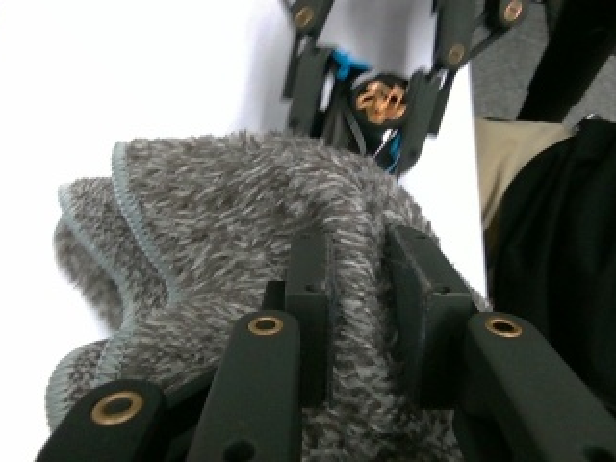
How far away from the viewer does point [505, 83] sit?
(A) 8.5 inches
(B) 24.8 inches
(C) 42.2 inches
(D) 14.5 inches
C
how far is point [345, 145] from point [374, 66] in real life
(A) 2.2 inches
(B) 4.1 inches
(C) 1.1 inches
B
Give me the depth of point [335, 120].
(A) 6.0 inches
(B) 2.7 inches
A
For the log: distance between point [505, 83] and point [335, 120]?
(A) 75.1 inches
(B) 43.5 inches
B
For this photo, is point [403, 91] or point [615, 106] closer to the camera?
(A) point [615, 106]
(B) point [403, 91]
B
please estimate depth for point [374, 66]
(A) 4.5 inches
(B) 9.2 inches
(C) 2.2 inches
B
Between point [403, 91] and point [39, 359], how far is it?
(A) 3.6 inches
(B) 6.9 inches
B
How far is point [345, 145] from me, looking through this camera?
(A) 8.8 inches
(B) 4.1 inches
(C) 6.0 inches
C
